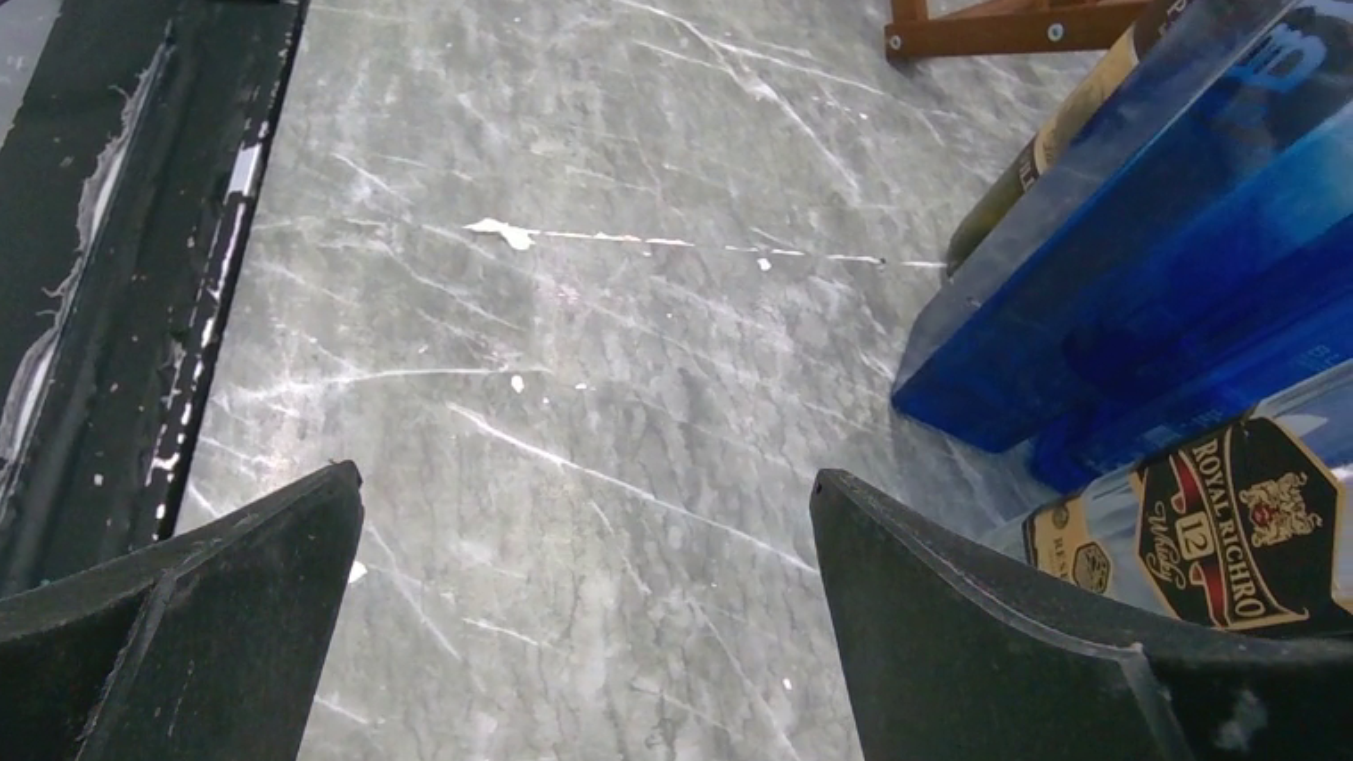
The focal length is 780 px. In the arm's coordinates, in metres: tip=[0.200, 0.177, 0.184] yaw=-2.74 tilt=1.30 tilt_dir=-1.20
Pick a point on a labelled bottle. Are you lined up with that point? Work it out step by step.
Labelled bottle: pixel (1250, 505)
Spot straight below the gripper: (545, 624)
Offset right in the picture ≈ 0.185 m
Offset up in the picture ≈ 0.014 m
Picture right, in the arm's axes = (cos(yaw), sin(yaw)) = (cos(-2.74), sin(-2.74)) = (-0.920, -0.391)
Picture up, in the arm's axes = (-sin(yaw), cos(yaw)) = (0.391, -0.920)
Move = offset right · picture right + offset up · picture up = 0.185 · (-0.920, -0.391) + 0.014 · (0.391, -0.920) = (-0.165, -0.085) m
Goal = tip + move = (0.200, 0.177) + (-0.165, -0.085) = (0.035, 0.092) m
Distance to move = √((-0.165)² + (-0.085)²) = 0.186 m
Lined up (within 0.02 m)? 0.186 ≥ 0.02, so no
